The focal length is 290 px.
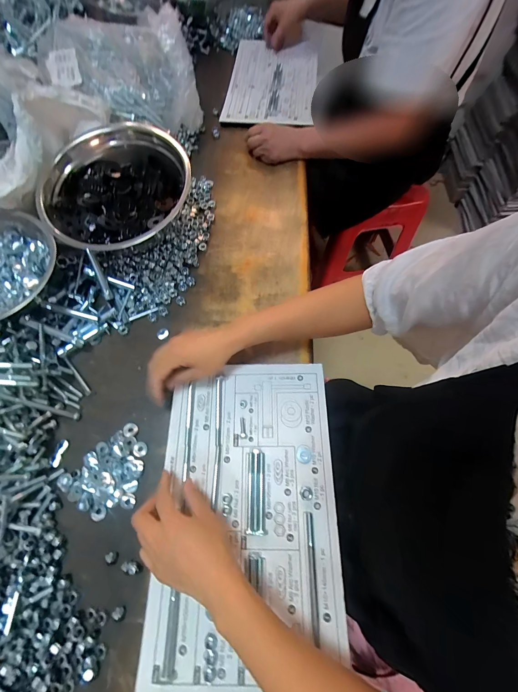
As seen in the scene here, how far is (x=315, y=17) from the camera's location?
791mm

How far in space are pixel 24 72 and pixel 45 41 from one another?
3.30 inches

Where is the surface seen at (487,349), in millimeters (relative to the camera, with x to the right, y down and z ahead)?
(202, 3, 254)

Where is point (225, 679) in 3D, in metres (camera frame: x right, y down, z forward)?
(-0.038, 0.374, 0.323)

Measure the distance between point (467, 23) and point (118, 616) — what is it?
3.495 ft

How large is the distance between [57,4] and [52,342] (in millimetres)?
842

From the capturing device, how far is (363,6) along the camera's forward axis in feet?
2.022

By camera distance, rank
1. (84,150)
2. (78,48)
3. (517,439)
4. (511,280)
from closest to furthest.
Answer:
(517,439) → (511,280) → (84,150) → (78,48)

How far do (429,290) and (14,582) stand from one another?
0.595m

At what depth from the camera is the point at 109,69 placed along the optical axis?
1.925 feet

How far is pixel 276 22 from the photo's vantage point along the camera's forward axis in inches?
33.24

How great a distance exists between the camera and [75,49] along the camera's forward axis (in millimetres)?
574

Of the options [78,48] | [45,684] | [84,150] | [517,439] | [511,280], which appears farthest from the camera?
[78,48]

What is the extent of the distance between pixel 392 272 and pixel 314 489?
1.000 feet

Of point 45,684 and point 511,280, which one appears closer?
point 511,280

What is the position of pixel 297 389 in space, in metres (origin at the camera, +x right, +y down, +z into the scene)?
(0.060, 0.068, 0.451)

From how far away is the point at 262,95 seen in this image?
2.487ft

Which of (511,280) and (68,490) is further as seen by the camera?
(68,490)

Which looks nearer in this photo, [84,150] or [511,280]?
[511,280]

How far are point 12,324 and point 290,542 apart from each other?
0.521 metres

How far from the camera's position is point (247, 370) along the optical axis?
0.462 metres

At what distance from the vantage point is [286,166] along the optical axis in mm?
656

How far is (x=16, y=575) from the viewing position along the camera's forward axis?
0.355m
